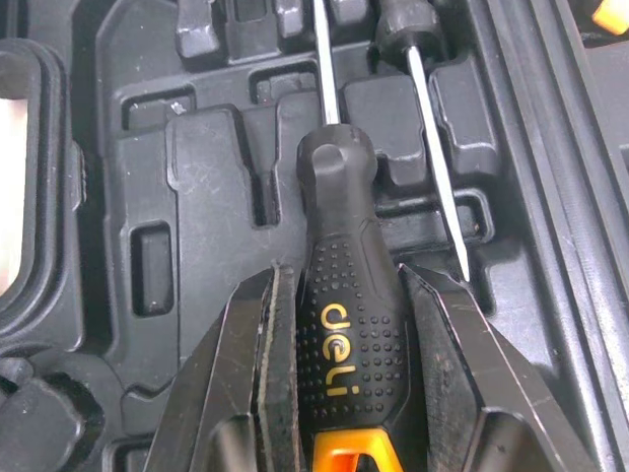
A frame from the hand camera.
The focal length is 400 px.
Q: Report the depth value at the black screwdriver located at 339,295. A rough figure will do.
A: 8 cm
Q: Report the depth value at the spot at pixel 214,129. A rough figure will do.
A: 13 cm
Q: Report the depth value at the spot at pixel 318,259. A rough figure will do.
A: 8 cm
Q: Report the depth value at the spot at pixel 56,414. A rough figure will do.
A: 12 cm
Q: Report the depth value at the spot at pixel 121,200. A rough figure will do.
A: 14 cm
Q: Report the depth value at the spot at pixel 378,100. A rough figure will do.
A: 12 cm
